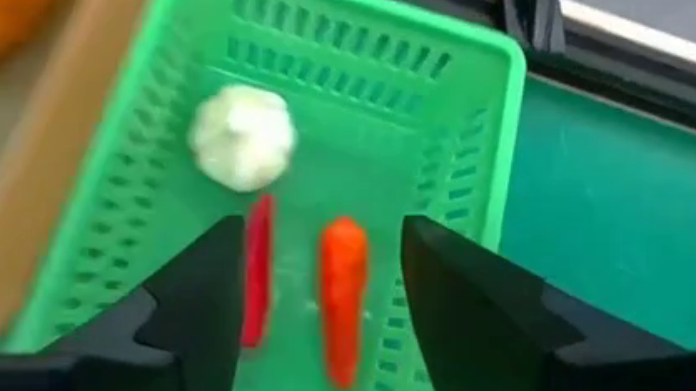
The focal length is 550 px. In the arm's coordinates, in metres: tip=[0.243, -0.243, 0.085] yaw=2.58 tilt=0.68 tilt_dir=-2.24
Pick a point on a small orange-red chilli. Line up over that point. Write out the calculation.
Small orange-red chilli: at (339, 293)
Where the gripper would land: (294, 281)
Error right in the image ~ 0.015 m
Error up in the image ~ -0.005 m
Image right, in the arm's axes = (cos(yaw), sin(yaw)) = (cos(2.58), sin(2.58)) = (-0.846, 0.533)
Image up, in the arm's axes = (-sin(yaw), cos(yaw)) = (-0.533, -0.846)
Move = error right * image right + error up * image up = 0.015 * (-0.846, 0.533) + (-0.005) * (-0.533, -0.846) = (-0.010, 0.012) m
New position = tip + move = (0.243, -0.243) + (-0.010, 0.012) = (0.233, -0.231) m
Distance to move = sqrt((-0.010)**2 + 0.012**2) = 0.016 m
Lined up before moving (within 0.02 m)? 0.016 < 0.02, so yes
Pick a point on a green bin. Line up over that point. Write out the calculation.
Green bin: at (473, 146)
Where the gripper would land: (294, 281)
Error right in the image ~ 0.054 m
Error up in the image ~ 0.040 m
Image right, in the arm's axes = (cos(yaw), sin(yaw)) = (cos(2.58), sin(2.58)) = (-0.846, 0.533)
Image up, in the arm's axes = (-sin(yaw), cos(yaw)) = (-0.533, -0.846)
Move = error right * image right + error up * image up = 0.054 * (-0.846, 0.533) + 0.040 * (-0.533, -0.846) = (-0.067, -0.005) m
New position = tip + move = (0.243, -0.243) + (-0.067, -0.005) = (0.176, -0.248) m
Distance to move = sqrt((-0.067)**2 + (-0.005)**2) = 0.067 m
Lined up before moving (within 0.02 m)? 0.067 >= 0.02, so no
